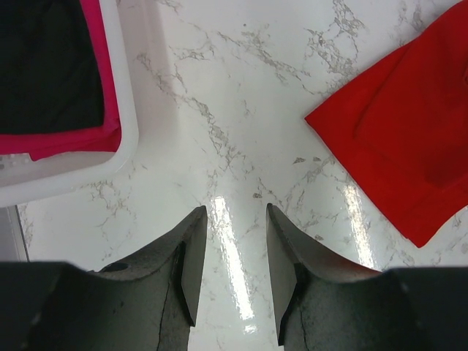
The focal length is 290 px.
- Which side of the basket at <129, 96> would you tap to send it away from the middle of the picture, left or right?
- Right
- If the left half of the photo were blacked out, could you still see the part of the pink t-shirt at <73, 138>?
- No
